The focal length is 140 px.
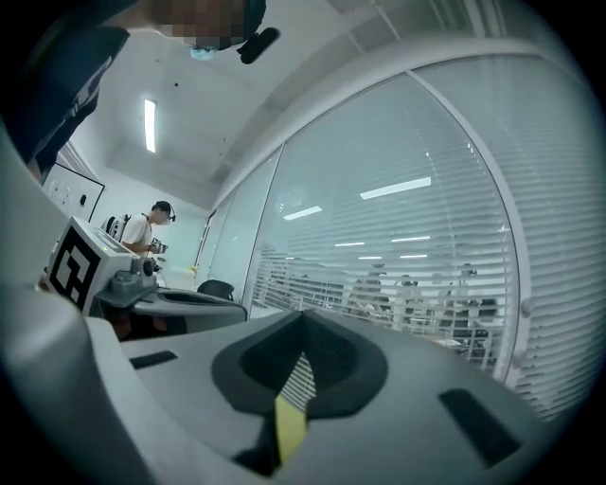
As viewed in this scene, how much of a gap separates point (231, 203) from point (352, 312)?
1.852 meters

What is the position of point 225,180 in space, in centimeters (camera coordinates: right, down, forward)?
(-173.9, -134.5, 284.5)

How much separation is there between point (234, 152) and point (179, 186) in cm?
163.0

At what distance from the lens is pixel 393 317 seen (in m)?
0.288

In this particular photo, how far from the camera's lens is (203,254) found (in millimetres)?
2148

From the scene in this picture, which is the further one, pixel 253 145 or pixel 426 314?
pixel 253 145

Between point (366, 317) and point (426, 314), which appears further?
point (366, 317)

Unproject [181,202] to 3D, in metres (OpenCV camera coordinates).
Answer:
(-2.818, -0.882, 2.658)

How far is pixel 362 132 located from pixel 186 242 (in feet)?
12.077

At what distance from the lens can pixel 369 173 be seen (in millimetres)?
453

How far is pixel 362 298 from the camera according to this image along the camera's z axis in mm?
359

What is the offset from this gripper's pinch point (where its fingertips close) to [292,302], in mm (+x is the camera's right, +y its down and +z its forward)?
(-37, 189, 423)

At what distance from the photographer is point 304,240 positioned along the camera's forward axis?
0.584 meters

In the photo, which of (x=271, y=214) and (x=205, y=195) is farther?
(x=205, y=195)

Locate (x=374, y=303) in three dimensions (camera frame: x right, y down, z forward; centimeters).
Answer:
(18.4, 16.4, 33.2)

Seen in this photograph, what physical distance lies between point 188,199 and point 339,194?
371.2 cm

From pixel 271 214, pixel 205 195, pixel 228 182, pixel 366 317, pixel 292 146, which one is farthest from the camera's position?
pixel 205 195

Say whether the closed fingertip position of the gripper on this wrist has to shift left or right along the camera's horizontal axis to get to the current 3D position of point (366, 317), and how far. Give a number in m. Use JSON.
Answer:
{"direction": "right", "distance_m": 0.174}

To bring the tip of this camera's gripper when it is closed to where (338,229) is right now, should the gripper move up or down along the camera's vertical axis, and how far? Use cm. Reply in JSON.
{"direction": "up", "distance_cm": 9.0}

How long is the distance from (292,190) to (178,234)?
328.1 cm

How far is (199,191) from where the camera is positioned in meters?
2.958

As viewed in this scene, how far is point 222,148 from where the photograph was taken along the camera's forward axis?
2.285 meters

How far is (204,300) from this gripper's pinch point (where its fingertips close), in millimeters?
102

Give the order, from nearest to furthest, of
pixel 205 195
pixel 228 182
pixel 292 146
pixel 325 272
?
pixel 325 272 < pixel 292 146 < pixel 228 182 < pixel 205 195

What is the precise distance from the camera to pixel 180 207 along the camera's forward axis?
2646 millimetres

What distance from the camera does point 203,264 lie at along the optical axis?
190.6 centimetres

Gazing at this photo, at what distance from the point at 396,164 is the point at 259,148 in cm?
182.9
